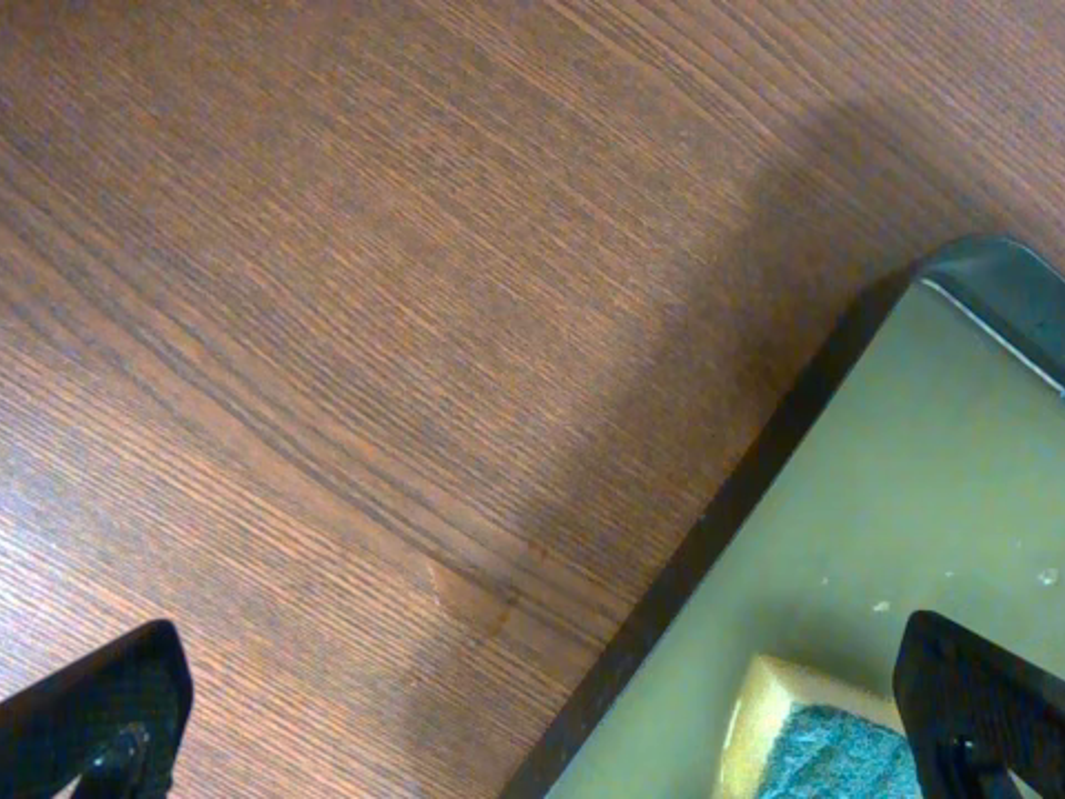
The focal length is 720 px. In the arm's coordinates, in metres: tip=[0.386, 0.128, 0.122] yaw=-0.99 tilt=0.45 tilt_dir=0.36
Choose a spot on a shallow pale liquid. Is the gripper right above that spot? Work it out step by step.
Shallow pale liquid: pixel (957, 502)
Where the gripper would land: (501, 498)
Error right in the image: about 0.153 m
Error up in the image: about -0.002 m
Image right, in the arm's axes = (cos(yaw), sin(yaw)) = (cos(-0.99), sin(-0.99)) = (0.549, -0.836)
Image up, in the arm's axes = (-sin(yaw), cos(yaw)) = (0.836, 0.549)
Move = error right * image right + error up * image up = 0.153 * (0.549, -0.836) + (-0.002) * (0.836, 0.549) = (0.082, -0.129) m
Target = tip + move = (0.386, 0.128) + (0.082, -0.129) = (0.468, -0.001) m
Distance to move = sqrt(0.082^2 + (-0.129)^2) = 0.153 m
Lined up (within 0.02 m)? 0.153 >= 0.02, so no
